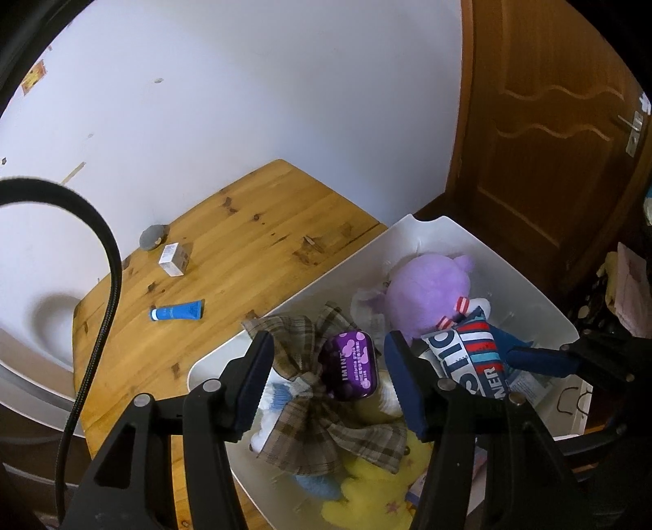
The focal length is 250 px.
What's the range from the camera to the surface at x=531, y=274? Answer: Somewhere near 0.983 m.
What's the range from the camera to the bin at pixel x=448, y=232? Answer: Somewhere near 0.262 m.
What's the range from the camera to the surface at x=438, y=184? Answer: Somewhere near 1.131 m.
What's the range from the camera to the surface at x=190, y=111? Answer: Somewhere near 0.355 m.
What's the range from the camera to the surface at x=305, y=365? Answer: Somewhere near 0.183 m.
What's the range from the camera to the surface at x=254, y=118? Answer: Somewhere near 0.451 m.
